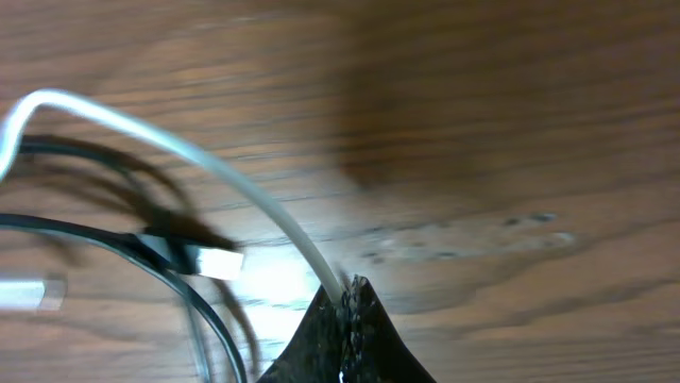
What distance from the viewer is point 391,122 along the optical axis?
5.18 inches

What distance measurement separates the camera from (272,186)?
0.139 m

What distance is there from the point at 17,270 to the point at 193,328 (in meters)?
0.084

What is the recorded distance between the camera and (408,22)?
12.4cm

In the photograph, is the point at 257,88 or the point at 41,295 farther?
the point at 41,295

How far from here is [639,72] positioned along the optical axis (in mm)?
123

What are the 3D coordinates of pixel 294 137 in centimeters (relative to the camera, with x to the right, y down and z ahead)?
(-1.6, -2.0, 13.5)

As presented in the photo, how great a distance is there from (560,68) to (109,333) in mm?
219

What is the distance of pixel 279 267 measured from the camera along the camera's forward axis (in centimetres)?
14.6

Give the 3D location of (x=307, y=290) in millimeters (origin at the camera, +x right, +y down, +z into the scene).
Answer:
(-12, 43, 148)

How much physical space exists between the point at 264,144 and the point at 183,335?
96 mm

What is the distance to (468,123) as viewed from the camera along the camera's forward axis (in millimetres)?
130

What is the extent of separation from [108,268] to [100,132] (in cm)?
6.0

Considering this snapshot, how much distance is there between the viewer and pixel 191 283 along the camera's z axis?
0.150 m

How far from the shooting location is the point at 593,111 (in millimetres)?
126

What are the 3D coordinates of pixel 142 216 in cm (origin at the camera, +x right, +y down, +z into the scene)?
(-8.2, 1.1, 14.5)

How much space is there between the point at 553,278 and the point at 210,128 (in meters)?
0.151

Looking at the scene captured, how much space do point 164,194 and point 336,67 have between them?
0.285ft

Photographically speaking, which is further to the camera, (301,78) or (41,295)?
(41,295)

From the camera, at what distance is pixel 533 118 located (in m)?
0.128
